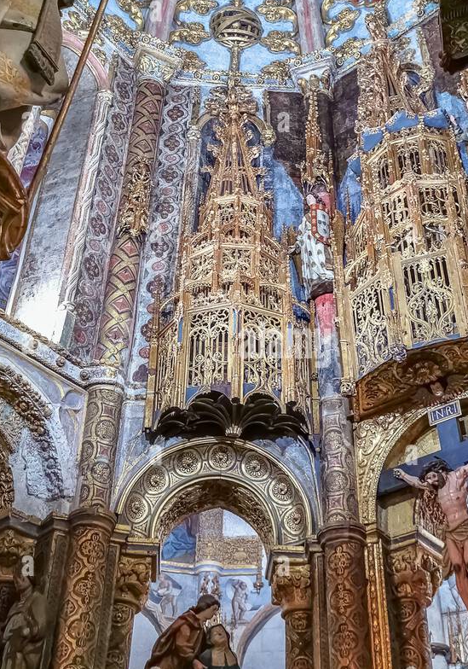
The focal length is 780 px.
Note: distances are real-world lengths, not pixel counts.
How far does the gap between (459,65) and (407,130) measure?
7.03 m

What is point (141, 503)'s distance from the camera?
1069 cm

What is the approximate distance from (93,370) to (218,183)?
15.2ft

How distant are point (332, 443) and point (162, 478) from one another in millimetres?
2474

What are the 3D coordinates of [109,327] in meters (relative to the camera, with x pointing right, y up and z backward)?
(-1.91, 0.10, -12.31)

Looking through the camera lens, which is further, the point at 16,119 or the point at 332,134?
the point at 332,134

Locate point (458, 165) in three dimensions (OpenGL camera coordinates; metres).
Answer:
(3.60, 2.69, -12.55)

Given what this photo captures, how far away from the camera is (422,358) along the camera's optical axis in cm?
1081

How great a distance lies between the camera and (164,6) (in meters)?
17.7

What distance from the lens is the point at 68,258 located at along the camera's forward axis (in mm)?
12945

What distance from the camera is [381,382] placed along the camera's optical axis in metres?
11.3

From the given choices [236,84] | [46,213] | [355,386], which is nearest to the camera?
[355,386]

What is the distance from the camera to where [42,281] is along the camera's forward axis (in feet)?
42.8

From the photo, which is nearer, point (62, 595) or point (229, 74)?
point (62, 595)

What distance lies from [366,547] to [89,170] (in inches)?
315

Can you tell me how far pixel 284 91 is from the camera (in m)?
16.8

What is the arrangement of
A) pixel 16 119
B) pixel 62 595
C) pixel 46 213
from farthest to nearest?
1. pixel 46 213
2. pixel 62 595
3. pixel 16 119

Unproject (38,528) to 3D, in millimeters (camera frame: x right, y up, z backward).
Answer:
(-2465, -2463, -9973)

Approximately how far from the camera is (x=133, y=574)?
33.0 feet

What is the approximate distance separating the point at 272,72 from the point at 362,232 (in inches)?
237

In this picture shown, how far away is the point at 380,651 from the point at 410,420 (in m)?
3.33

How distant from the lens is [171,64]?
54.3 feet
